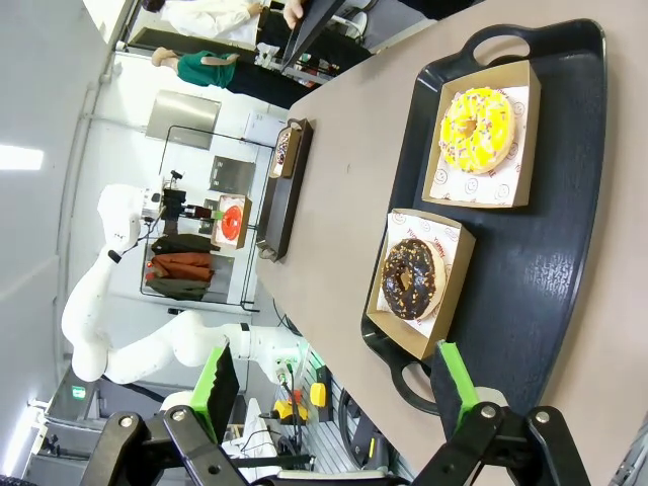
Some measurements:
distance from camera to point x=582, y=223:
0.8 ft
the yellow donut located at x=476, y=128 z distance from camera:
1.1 ft
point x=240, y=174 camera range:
14.6 ft
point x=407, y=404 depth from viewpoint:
1.4 ft
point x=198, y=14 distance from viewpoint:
6.1 ft
